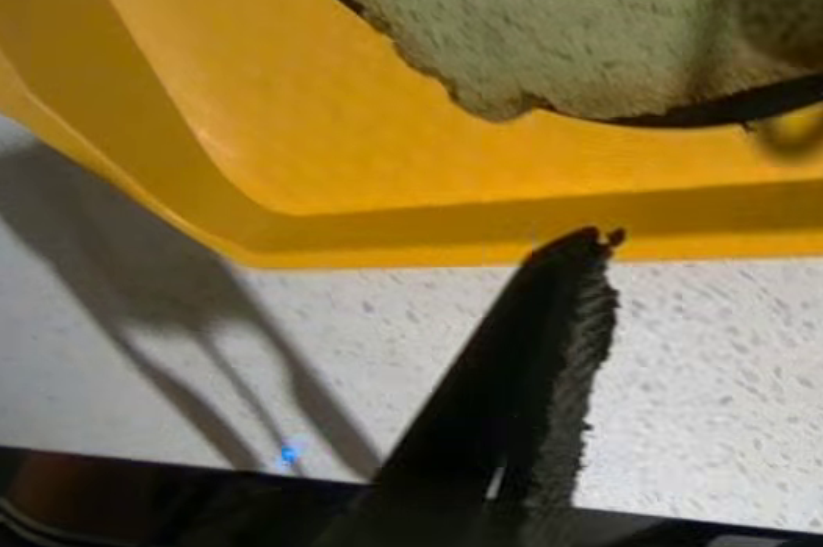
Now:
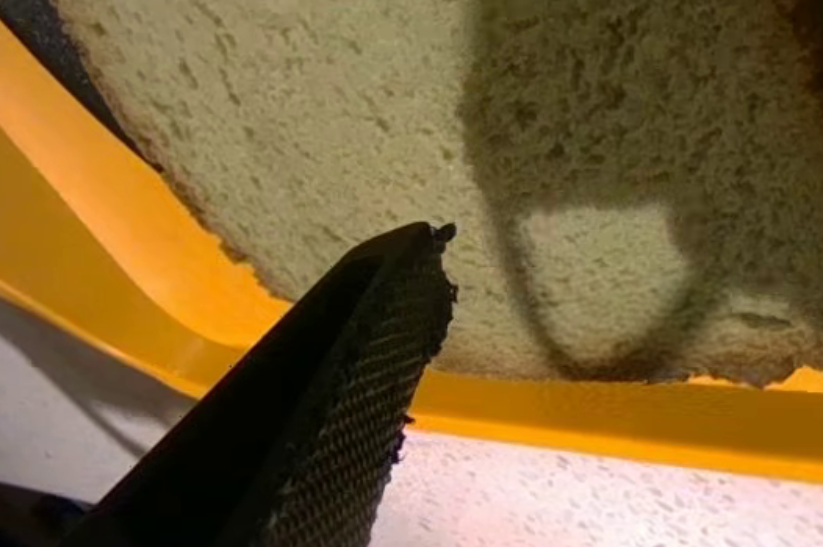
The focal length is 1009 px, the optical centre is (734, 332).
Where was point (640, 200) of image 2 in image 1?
out of view
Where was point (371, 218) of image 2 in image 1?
out of view
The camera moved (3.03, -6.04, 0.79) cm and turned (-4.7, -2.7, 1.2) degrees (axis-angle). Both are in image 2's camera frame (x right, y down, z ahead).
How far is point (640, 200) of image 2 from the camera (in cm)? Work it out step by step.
Match in image 1: out of view, so can't triangulate
Depth by eye ≈ 12.2 cm
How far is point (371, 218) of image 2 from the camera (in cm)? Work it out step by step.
Match in image 1: out of view, so can't triangulate
Depth by eye ≈ 15.4 cm
